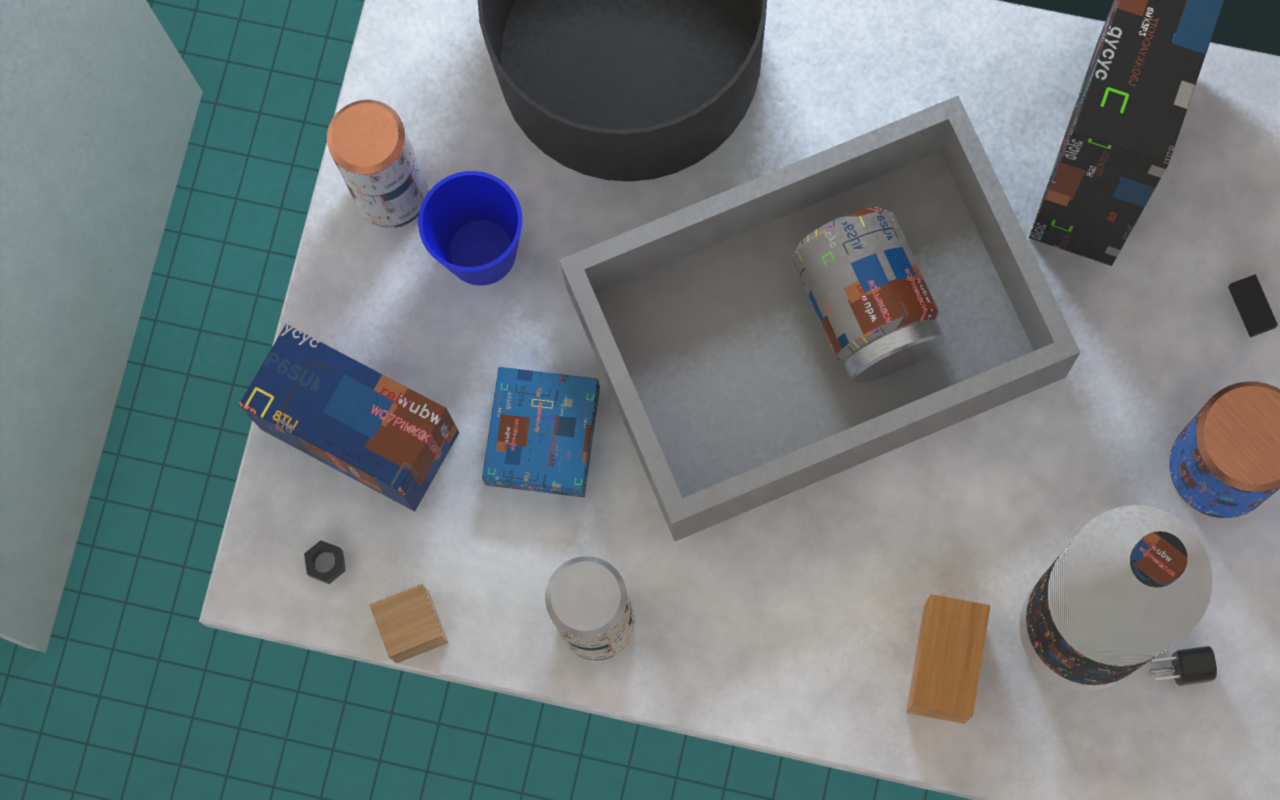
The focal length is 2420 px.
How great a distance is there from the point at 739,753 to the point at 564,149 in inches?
31.83

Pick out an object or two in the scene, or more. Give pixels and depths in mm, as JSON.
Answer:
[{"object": "block", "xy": [408, 623], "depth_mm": 1651}, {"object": "bottle", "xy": [1116, 598], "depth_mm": 1409}]

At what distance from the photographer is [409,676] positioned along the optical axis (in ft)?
7.70

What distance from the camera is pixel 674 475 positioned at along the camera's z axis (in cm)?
170.3

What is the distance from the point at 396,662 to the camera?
5.512 feet

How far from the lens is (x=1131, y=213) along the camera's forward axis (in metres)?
1.61

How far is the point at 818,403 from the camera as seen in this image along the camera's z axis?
1.71 m

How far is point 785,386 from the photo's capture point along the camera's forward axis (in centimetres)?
171.4

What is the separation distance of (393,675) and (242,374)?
1.116 feet

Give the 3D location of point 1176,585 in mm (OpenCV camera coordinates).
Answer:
(309, 107, 1394)

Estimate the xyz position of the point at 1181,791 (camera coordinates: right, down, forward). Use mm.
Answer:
(368, 266, 1645)

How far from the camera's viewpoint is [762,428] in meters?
1.71

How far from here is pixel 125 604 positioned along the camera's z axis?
7.782ft

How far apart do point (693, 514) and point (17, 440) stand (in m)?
0.79

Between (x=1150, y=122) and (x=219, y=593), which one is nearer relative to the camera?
(x=1150, y=122)

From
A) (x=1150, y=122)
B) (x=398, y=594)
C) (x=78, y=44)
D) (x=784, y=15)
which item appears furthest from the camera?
(x=78, y=44)

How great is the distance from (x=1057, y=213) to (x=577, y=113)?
357 mm
